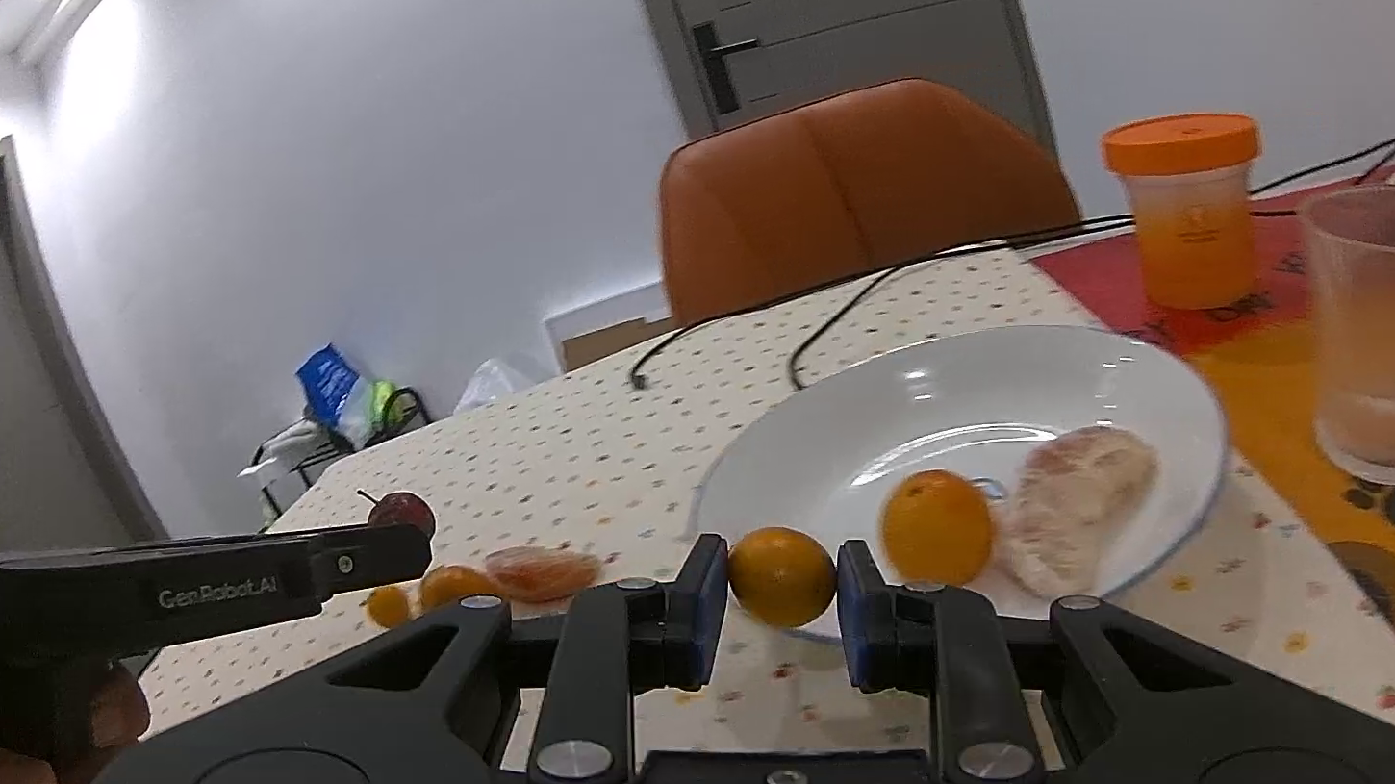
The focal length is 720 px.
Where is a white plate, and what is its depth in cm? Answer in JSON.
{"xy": [960, 372], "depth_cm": 34.2}
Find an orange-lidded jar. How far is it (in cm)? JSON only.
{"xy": [1186, 209], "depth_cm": 35.7}
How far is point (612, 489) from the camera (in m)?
0.398
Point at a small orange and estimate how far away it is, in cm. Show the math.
Location: (782, 576)
Edges: (782, 527), (782, 628)
Size in the image = 628 − 527 = 101 px
True size ≈ 1.9 cm
Depth = focal length × true size ÷ size in the image = 720 × 1.9 ÷ 101 = 13.5 cm
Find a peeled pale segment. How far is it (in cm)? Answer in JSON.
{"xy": [1085, 507], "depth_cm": 23.5}
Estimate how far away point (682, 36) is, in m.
1.580
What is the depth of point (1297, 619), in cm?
17.1
